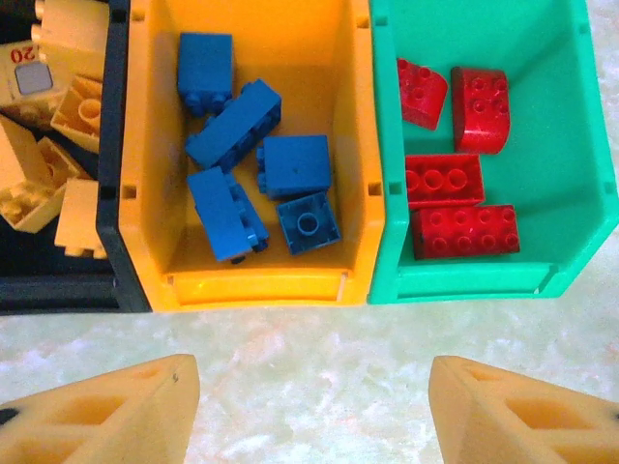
The green bin at (570, 145) — how far ahead of the fingertips along the approach axis?
[A] 14.0 centimetres
[B] 24.3 centimetres
A
What translation of the gripper, in its own frame, lands the fingertips on the orange-yellow bin at (360, 145)?
[A] 2.1 centimetres to the right; 1.9 centimetres up; 11.3 centimetres forward
[B] 2.1 centimetres to the left; 1.9 centimetres up; 11.3 centimetres forward
A
what correction lines the end effector up with the green bin at (570, 145)? horizontal and vertical
[A] 14.1 centimetres to the right; 1.2 centimetres up
[B] 14.1 centimetres to the left; 1.2 centimetres up
A
Compute the depth of the blue legos at (221, 211) in camera coordinates.
[A] 36.2 centimetres
[B] 20.1 centimetres
B
Which way should I jog the tool to line it up with the black bin at (117, 242), left or right?
[A] left
[B] right
A
Left or right: where is the blue legos at (221, 211) relative to the jaws?
[A] left
[B] right
A
